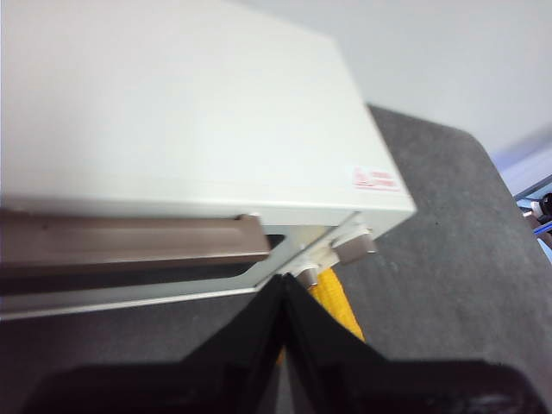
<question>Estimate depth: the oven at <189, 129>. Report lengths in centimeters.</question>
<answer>Roughly 22.8 centimeters.</answer>
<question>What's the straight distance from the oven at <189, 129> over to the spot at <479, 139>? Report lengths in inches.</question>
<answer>~40.3 inches</answer>
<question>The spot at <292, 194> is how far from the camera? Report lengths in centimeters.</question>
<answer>That's 24.6 centimeters.</answer>
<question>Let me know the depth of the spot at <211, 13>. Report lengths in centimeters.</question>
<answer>The camera is 30.7 centimeters from the spot at <211, 13>.</answer>
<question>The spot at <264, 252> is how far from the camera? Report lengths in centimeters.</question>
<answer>That's 22.6 centimeters.</answer>
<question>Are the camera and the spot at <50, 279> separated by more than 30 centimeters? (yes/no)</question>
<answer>no</answer>
